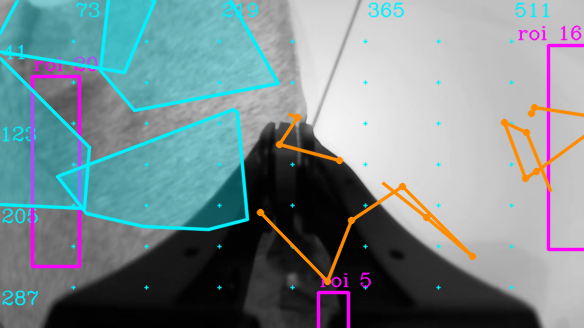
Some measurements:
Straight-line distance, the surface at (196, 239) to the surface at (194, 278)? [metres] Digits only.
0.012

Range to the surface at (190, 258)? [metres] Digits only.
0.054

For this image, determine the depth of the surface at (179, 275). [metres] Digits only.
0.049

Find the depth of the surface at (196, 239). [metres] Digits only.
0.060

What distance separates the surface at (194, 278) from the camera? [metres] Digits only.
0.049

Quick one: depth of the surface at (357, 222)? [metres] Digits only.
0.063

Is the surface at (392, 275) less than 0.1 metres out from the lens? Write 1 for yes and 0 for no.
1

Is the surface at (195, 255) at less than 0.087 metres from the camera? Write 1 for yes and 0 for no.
1

